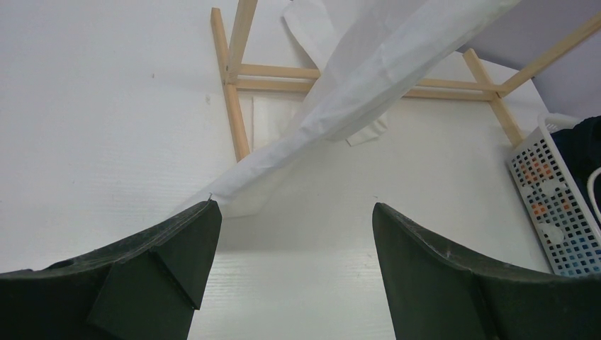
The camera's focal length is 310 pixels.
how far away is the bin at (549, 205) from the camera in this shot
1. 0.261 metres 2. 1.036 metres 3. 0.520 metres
3
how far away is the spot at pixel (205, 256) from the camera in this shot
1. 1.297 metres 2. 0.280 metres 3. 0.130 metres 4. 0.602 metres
3
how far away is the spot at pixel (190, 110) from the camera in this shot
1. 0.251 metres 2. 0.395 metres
2
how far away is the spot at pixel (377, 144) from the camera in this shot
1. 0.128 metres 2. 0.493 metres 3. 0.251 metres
2
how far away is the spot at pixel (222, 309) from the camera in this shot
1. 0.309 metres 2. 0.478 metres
1
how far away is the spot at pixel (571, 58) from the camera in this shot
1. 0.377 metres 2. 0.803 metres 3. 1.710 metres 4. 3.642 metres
2
